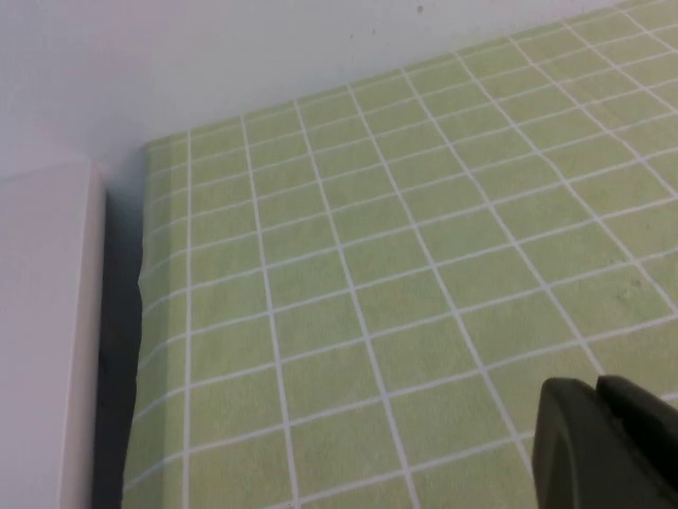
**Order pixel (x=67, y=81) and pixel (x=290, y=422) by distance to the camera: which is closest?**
Pixel (x=290, y=422)

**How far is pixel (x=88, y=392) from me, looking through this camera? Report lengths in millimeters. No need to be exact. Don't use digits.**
Three hundred seventy-eight millimetres

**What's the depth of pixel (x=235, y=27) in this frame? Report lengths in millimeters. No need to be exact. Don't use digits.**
Five hundred twenty-five millimetres

